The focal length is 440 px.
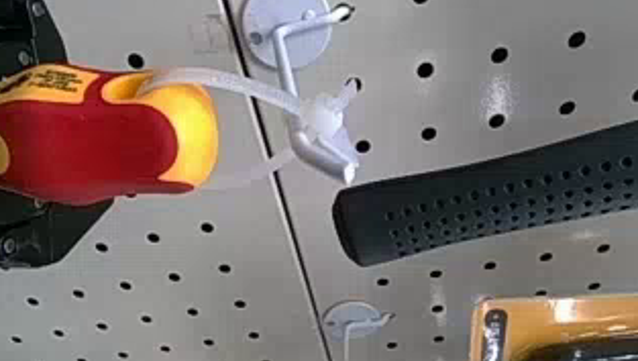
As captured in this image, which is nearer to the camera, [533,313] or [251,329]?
[533,313]

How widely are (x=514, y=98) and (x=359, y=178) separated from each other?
73mm

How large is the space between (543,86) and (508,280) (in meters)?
0.11

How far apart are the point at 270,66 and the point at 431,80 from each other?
2.58 inches

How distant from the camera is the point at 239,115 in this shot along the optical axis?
18.7 centimetres

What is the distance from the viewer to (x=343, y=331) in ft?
0.85

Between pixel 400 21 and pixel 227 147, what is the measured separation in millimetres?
89

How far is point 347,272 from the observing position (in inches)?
9.49

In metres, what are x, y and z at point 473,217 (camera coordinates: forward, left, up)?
(0.119, -0.041, -0.010)

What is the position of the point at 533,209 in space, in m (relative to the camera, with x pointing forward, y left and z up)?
(0.118, -0.055, -0.007)

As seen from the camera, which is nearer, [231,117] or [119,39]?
[119,39]

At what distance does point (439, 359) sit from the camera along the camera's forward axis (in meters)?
0.29

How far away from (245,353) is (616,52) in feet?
0.82

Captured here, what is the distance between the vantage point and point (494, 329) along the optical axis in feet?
0.54

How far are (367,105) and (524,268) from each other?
5.29 inches

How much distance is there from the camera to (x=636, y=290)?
259 millimetres

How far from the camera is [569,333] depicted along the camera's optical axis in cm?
16.5

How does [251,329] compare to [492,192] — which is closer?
[492,192]

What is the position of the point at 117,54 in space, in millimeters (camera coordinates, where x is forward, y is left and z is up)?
(170, 80, 50)

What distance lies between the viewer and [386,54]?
0.18m

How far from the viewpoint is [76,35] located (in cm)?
16.6

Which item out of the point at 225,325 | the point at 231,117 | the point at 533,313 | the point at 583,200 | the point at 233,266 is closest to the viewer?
the point at 583,200

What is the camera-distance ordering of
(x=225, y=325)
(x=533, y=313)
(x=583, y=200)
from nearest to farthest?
(x=583, y=200) < (x=533, y=313) < (x=225, y=325)
